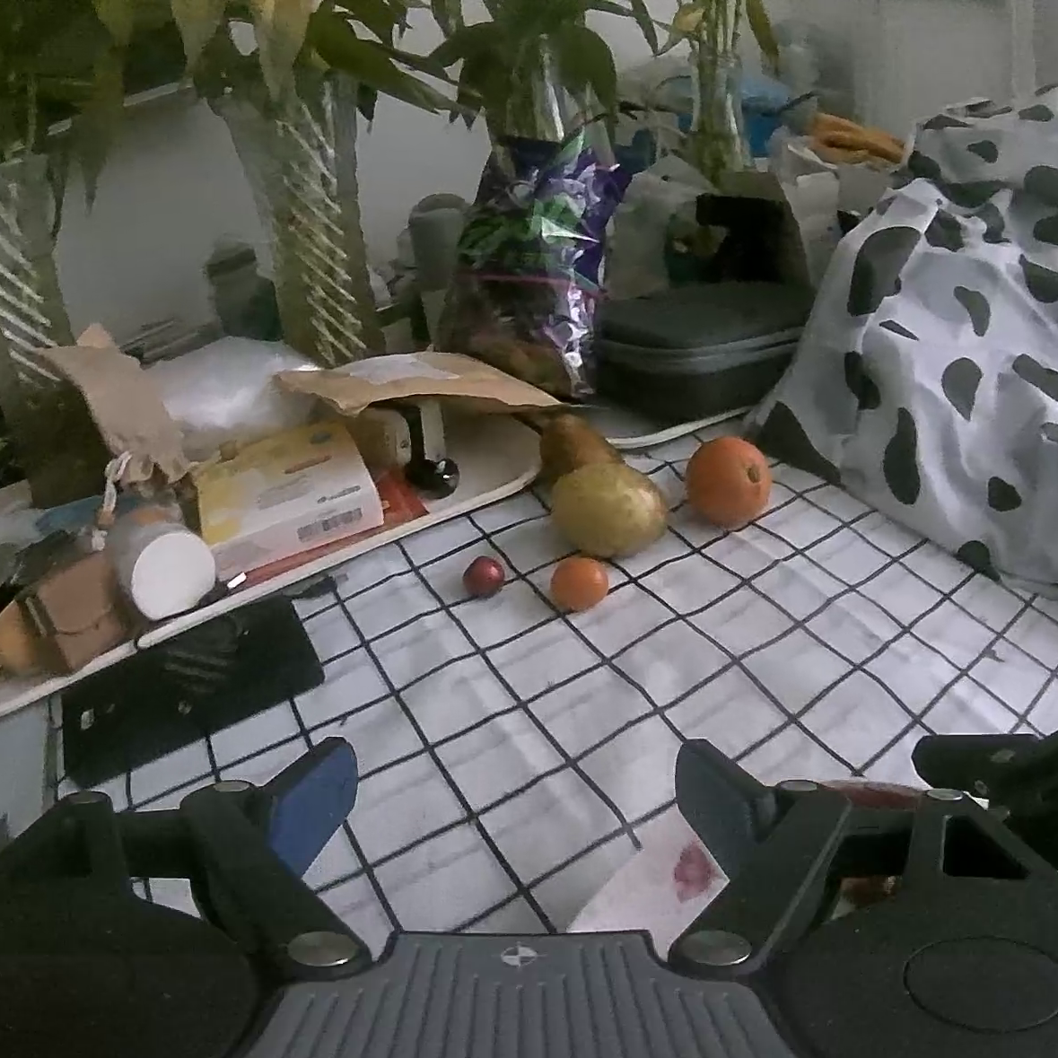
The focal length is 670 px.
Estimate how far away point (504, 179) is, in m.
0.463
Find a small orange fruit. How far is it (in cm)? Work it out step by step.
Pixel: (729, 479)
Edges: (728, 436), (728, 528)
Apparent size = 528 - 436 = 92 px
Physical size ≈ 5.2 cm
Distance = focal length × physical size / apparent size = 670 × 5.2 / 92 = 37.9 cm
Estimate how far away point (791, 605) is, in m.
0.323
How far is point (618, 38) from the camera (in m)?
0.860
